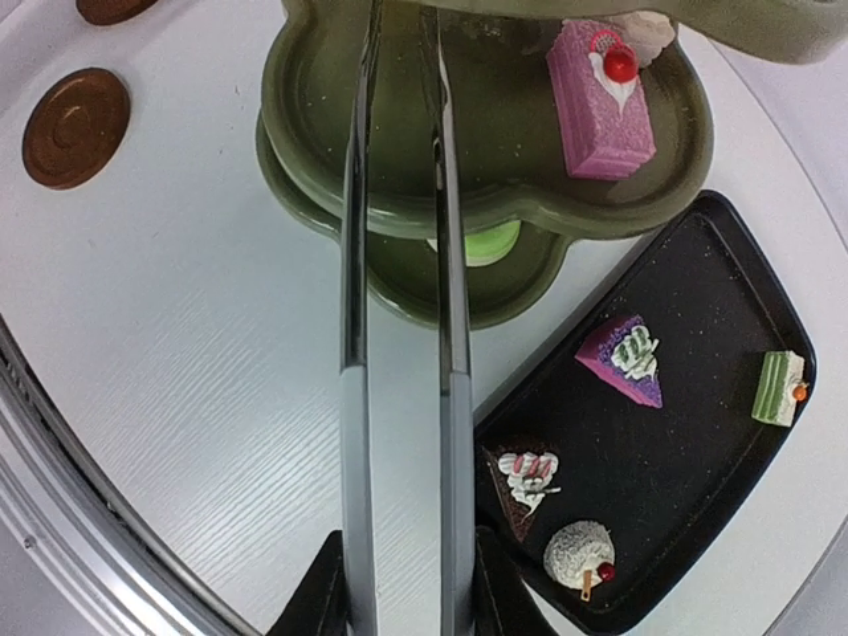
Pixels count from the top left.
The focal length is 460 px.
**Which side, right or left, should the arm veer to avoid clipping the green cake seen at x=782, y=390?
1. right
2. left**
2. left

**With a horizontal ruler's zero at the left edge of the photo, which has the larger reading, the purple wedge cake seen at x=602, y=106 or the green cake seen at x=782, y=390?
1. the purple wedge cake
2. the green cake**
2. the green cake

**After a quarter turn clockwise of the image, which of the purple wedge cake seen at x=602, y=106 or the green cake seen at x=782, y=390 lies closer to the left edge?
1. the green cake
2. the purple wedge cake**
1. the green cake

**In a right-to-left scan of the image, is the purple wedge cake seen at x=602, y=106 met before or after the midpoint?
1. after
2. before**
2. before

